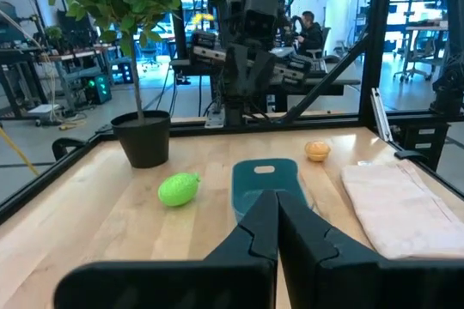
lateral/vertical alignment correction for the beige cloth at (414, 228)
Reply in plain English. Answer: The sideways and vertical offset from the gripper's axis to the beige cloth is 7.9 inches right and 6.1 inches down.
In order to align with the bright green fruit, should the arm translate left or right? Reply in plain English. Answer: To grasp the bright green fruit, the jaws have to slide left.
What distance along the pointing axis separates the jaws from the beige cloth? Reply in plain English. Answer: In the gripper's forward direction, the gap from the tips to the beige cloth measures 8.3 inches.
